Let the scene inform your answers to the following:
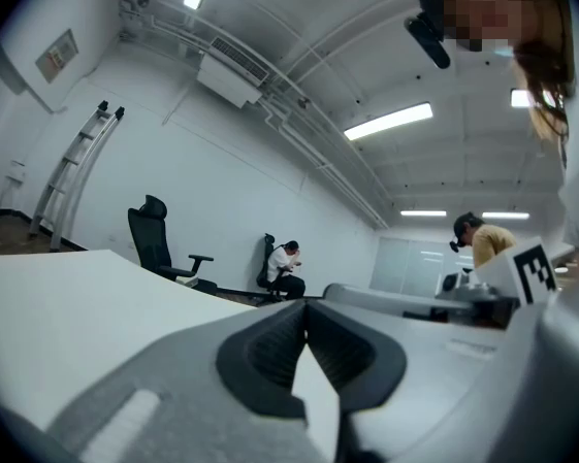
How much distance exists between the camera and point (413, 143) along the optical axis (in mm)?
2194

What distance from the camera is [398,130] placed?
206.0cm

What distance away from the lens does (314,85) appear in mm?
1803

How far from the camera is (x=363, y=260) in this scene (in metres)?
4.548

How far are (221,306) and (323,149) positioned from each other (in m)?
3.197

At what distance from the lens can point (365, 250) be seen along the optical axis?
459.6 cm

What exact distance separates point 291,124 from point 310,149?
51.2cm

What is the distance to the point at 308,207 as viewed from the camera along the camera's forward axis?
10.000ft

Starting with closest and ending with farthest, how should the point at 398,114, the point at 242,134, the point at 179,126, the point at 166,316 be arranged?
the point at 166,316 → the point at 398,114 → the point at 179,126 → the point at 242,134

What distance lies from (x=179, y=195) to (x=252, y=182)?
1081mm

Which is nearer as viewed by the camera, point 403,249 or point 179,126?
point 179,126

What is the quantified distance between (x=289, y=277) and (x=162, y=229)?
1644 mm

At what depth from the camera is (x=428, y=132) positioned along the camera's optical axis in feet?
5.806

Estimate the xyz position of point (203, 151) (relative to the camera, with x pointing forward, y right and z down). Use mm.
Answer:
(1877, -1214, -1111)

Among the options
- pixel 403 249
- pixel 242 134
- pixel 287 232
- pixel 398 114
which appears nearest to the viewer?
pixel 398 114

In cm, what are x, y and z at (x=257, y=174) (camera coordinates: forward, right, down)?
(239.0, -52.3, -91.4)

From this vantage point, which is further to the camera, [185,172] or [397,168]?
[397,168]

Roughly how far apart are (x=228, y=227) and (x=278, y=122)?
186.1 cm

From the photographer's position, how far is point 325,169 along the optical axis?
8.942 feet

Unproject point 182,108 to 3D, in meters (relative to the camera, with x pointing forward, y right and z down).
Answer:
(1.580, -1.540, -1.693)

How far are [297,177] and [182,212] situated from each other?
204.3cm

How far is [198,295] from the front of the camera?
44.8 cm

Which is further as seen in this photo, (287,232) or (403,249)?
(403,249)
